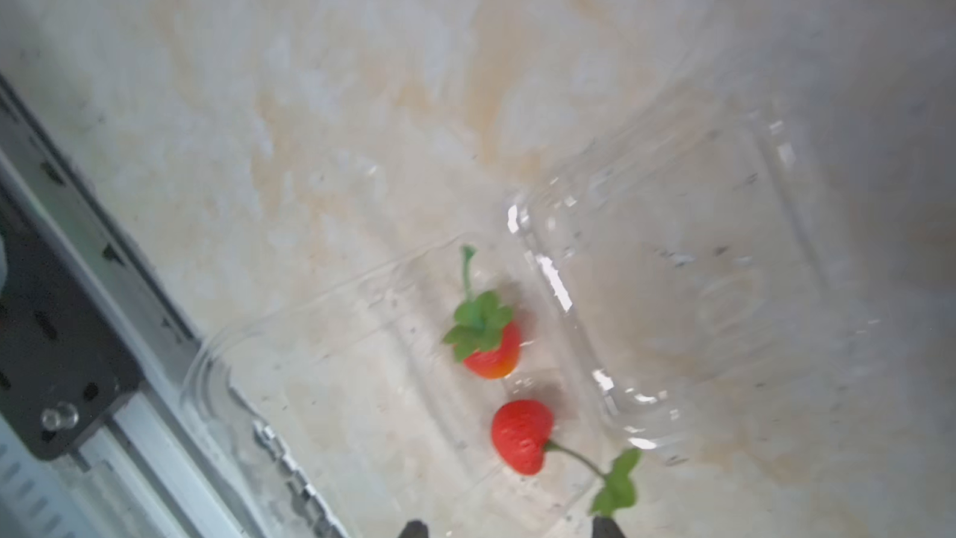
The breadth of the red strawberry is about 2.2 centimetres.
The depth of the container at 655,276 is 15.4 centimetres.
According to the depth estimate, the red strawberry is 15.7 centimetres from the camera.
